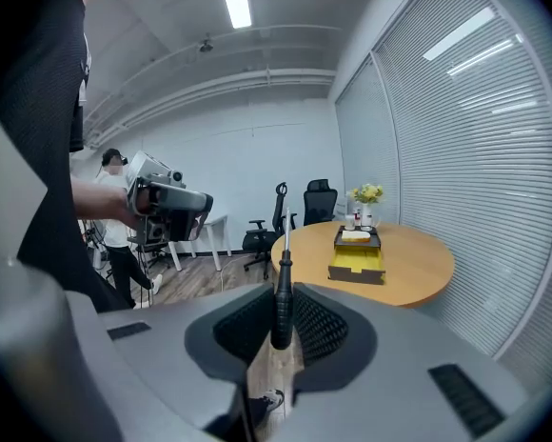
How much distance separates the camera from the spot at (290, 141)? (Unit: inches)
82.9 in
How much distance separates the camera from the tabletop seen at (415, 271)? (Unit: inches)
15.4 in
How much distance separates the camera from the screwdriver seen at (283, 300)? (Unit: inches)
4.2 in
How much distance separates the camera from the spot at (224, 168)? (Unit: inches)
88.9 in
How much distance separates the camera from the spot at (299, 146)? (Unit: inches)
83.0 in
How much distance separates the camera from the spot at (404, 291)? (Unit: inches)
12.8 in
